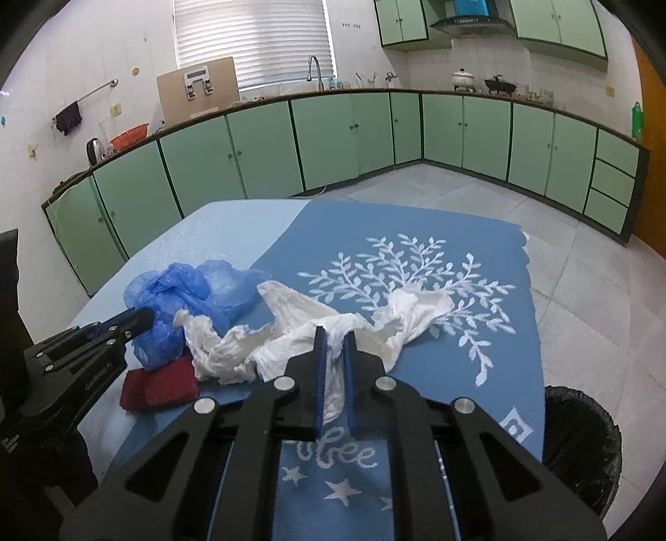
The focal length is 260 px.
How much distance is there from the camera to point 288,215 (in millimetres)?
379

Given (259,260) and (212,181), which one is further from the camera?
(212,181)

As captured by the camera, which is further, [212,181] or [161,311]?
[212,181]

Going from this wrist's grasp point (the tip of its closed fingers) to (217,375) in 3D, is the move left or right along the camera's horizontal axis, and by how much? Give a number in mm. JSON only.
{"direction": "left", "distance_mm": 83}

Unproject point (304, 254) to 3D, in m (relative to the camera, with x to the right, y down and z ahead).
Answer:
(-0.035, -0.021, 0.291)

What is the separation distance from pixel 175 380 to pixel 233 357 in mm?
64

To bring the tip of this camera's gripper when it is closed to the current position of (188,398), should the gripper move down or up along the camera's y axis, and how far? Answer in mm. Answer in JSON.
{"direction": "down", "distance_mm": 58}

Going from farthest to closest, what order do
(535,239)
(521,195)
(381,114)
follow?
(381,114)
(521,195)
(535,239)

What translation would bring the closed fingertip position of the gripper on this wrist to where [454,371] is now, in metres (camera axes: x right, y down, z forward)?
(0.082, 0.032, 0.025)

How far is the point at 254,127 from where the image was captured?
1.339 m

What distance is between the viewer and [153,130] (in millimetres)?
1285

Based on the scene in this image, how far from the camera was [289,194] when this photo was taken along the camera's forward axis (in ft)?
5.589

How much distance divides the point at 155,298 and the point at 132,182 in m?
1.377

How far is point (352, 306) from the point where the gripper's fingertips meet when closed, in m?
0.089

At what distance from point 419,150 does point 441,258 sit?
239.6 cm

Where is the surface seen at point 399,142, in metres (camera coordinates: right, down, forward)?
(0.579, -1.163, 2.021)

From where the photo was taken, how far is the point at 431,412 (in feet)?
0.223

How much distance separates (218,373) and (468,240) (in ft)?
0.949

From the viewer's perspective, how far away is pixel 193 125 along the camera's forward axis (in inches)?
44.13

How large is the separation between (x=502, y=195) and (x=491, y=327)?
188.3cm

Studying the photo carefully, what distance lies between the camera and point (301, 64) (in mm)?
1672

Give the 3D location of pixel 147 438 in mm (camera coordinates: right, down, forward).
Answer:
(-144, 127, 123)

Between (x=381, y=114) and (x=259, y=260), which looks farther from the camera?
(x=381, y=114)

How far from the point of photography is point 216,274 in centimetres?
21.5

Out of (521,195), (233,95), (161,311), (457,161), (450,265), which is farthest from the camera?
(457,161)

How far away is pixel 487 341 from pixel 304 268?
191 millimetres

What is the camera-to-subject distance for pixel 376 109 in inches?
67.98
